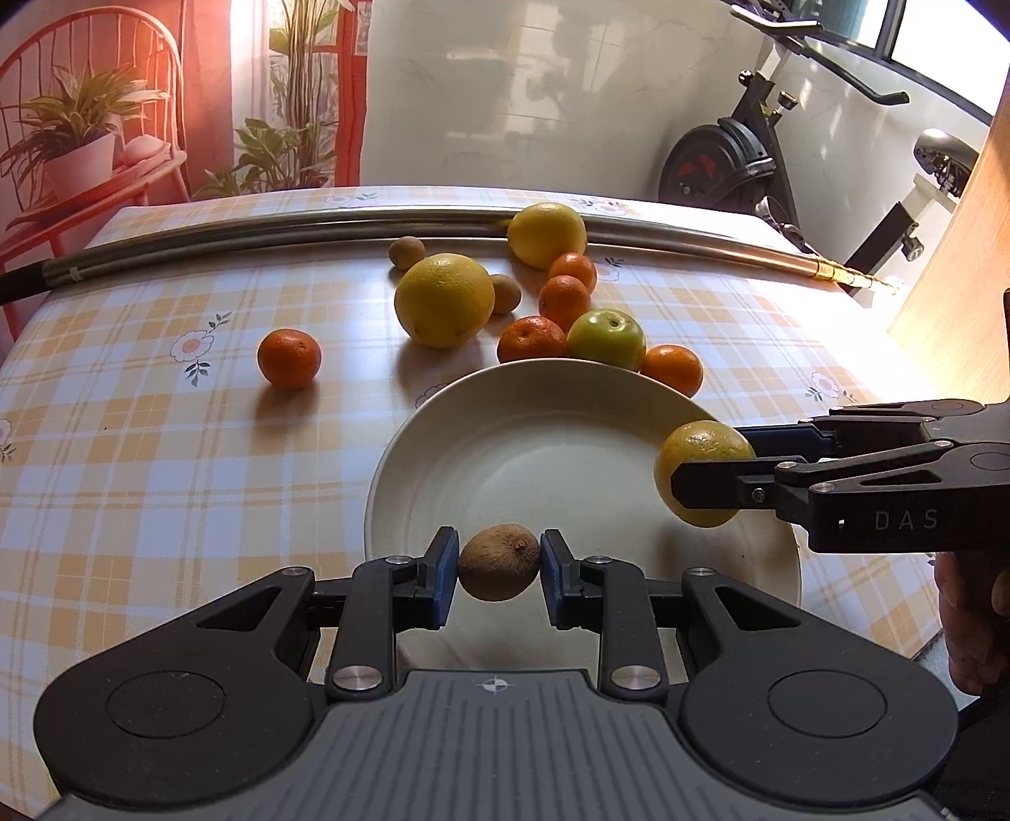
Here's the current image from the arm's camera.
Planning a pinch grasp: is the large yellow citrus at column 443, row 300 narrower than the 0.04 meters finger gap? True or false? False
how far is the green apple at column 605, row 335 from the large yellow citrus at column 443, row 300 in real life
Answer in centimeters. 9.1 centimeters
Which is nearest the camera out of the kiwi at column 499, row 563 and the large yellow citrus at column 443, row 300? The kiwi
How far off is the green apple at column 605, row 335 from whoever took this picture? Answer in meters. 0.256 meters
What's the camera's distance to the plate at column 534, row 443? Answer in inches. 9.4 inches
